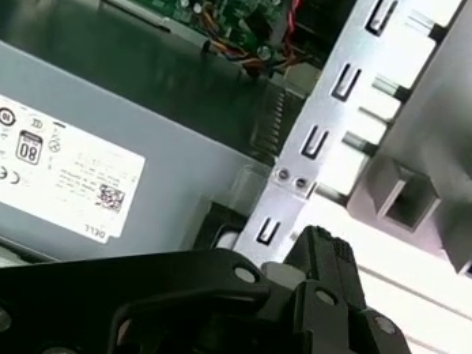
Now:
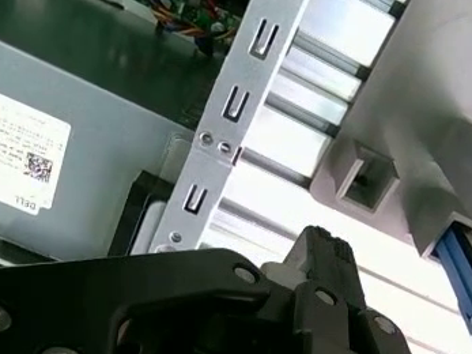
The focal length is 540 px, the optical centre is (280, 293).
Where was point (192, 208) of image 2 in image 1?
[264, 240]
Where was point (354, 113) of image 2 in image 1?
[393, 133]
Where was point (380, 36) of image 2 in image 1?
[421, 59]
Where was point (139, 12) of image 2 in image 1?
[185, 35]
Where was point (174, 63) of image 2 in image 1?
[223, 87]
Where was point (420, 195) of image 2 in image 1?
[456, 212]
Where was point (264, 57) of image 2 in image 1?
[345, 99]
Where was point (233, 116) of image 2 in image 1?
[310, 153]
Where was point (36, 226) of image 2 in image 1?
[103, 254]
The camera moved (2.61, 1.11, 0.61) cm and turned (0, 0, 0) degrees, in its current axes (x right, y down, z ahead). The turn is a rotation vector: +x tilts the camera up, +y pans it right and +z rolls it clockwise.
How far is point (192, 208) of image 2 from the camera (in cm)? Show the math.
Same point in image 1: (264, 240)
Lens distortion: small
With the camera's turn undone = (264, 240) rotated by (0, 0, 0) degrees = (264, 240)
Shift in x = 264 - 192 = 72 px
Pixels from centre = 264 - 280 = -16 px
Depth = (focal length × move right - pixels from centre × move ahead) / shift = (540 × 2.61 - (-16) × 0.61) / 72 = (1409.4 - (-9.76)) / 72 = 1419.16 / 72 = 19.7 cm
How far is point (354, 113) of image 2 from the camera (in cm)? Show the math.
Same point in image 1: (393, 133)
Lens distortion: small
With the camera's turn undone = (393, 133) rotated by (0, 0, 0) degrees = (393, 133)
Shift in x = 393 - 354 = 39 px
Pixels from centre = 393 - 280 = 113 px
Depth = (focal length × move right - pixels from centre × move ahead) / shift = (540 × 2.61 - 113 × 0.61) / 39 = (1409.4 - 68.93) / 39 = 1340.47 / 39 = 34.4 cm
